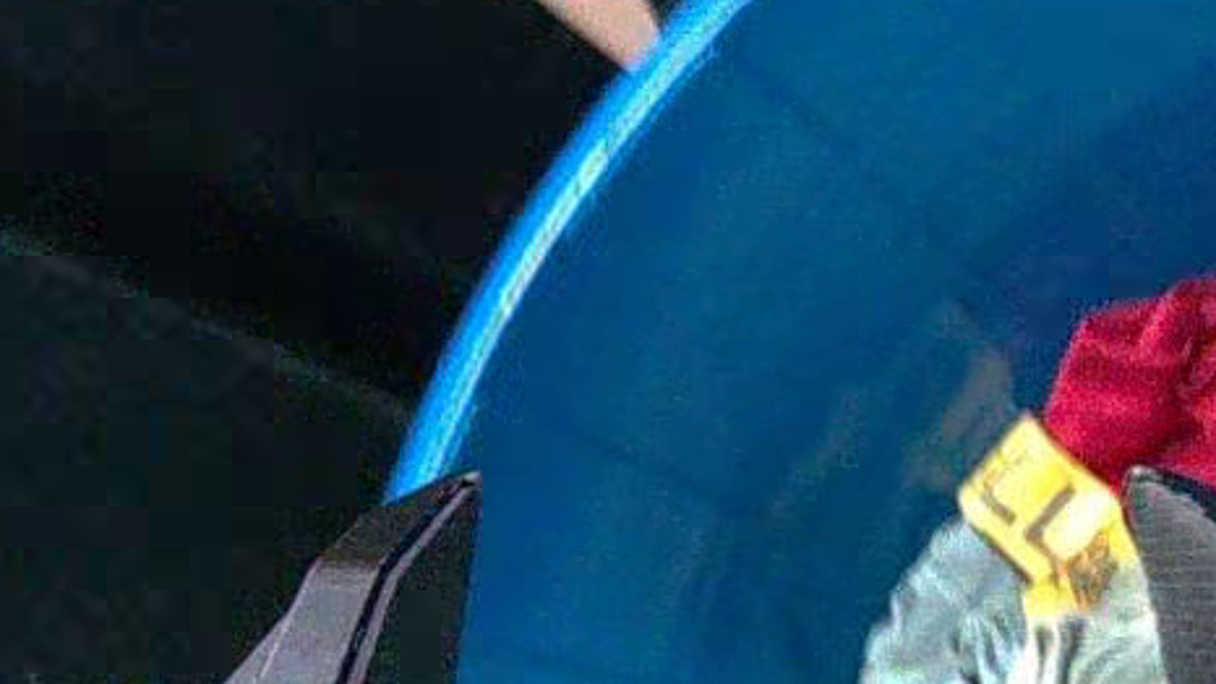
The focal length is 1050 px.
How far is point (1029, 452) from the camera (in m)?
0.274
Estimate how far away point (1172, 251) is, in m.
0.247
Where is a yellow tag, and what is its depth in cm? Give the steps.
Position in the image: (1032, 499)
Endpoints: (1008, 561), (1091, 477)
Size in the image = √((1091 − 1008)² + (561 − 477)²) = 118 px
Physical size ≈ 2.9 cm
Distance from the camera = focal length × physical size / size in the image = 1050 × 2.9 / 118 = 25.8 cm
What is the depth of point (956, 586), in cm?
27.4
